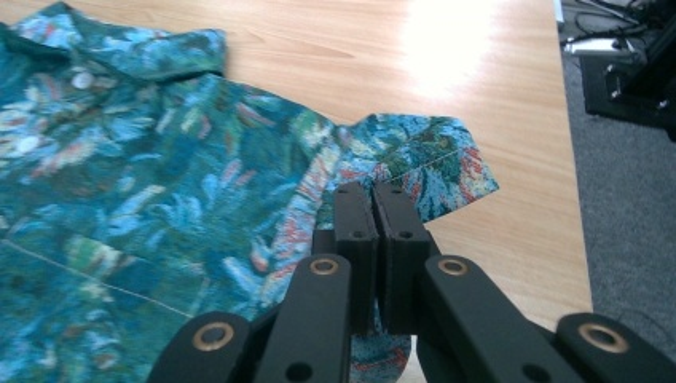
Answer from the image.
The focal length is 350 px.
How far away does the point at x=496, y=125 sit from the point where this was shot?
about 22.4 centimeters
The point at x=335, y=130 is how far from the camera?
about 20.6 centimeters
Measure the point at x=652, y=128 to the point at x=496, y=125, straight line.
about 132.2 centimeters
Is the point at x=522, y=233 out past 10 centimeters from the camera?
yes
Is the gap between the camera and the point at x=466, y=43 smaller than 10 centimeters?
no
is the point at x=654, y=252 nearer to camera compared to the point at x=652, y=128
yes
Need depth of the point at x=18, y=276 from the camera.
about 15.9 centimeters
